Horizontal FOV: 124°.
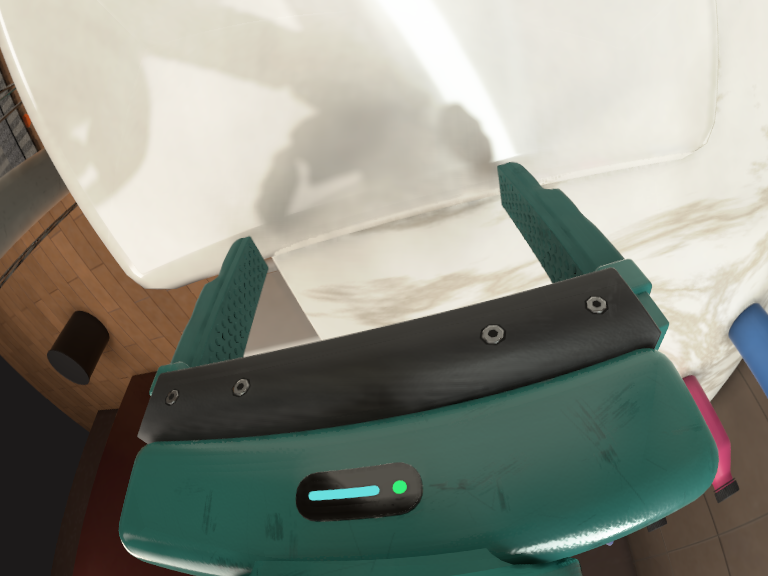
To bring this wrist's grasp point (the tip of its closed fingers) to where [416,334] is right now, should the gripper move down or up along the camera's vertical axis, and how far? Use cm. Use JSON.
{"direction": "down", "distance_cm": 3.9}

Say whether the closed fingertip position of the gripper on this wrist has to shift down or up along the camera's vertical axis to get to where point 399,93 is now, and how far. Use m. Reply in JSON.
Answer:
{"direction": "up", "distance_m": 0.050}

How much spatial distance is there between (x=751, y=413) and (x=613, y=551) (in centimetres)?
90.1

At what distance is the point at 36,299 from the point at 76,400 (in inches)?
49.02

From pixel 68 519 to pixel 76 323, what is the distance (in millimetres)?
1558

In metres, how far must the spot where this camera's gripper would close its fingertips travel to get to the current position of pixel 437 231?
0.061

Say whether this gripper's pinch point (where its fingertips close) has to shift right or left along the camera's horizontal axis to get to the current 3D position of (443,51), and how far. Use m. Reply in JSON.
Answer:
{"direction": "right", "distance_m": 0.028}

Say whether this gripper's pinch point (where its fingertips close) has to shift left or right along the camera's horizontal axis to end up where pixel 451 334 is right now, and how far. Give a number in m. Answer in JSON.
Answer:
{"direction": "right", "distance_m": 0.016}

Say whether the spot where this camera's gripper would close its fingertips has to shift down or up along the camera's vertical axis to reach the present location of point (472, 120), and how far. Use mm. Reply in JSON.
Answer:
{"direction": "up", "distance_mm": 43}

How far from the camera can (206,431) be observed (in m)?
0.060

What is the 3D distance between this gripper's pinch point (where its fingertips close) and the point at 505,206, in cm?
5.6

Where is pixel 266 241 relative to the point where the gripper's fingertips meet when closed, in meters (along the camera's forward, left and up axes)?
(0.028, 0.058, -0.006)

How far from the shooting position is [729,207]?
0.190 meters

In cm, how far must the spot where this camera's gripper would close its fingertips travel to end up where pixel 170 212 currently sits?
10.7

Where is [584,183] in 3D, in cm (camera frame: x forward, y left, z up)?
(18.1, -11.9, 6.2)

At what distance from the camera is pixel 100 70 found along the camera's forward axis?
103mm

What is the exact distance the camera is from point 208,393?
68 mm

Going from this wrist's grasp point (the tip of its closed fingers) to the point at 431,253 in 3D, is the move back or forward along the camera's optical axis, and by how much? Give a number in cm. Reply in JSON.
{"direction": "forward", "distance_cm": 6.0}

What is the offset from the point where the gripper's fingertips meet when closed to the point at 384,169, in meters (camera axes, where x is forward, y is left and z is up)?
(0.004, -0.004, 0.023)

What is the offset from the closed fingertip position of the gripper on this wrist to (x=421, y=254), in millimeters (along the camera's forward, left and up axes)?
(60, -27, -10)
